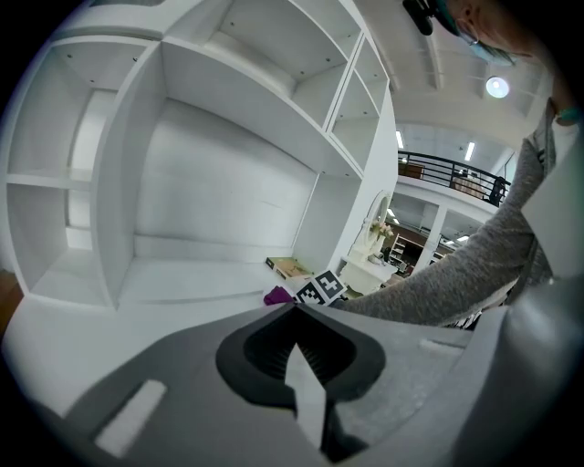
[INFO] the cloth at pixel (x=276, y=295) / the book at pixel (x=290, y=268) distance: 25 centimeters
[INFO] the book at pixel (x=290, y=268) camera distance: 62 centimeters
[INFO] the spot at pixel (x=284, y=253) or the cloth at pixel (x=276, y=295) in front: the cloth at pixel (x=276, y=295)
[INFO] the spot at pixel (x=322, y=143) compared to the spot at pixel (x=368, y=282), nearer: the spot at pixel (x=322, y=143)
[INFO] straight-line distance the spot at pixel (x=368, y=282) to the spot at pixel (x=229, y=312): 117 centimeters
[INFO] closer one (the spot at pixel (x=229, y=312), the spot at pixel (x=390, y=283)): the spot at pixel (x=229, y=312)
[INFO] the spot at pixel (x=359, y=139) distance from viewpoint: 51 centimeters
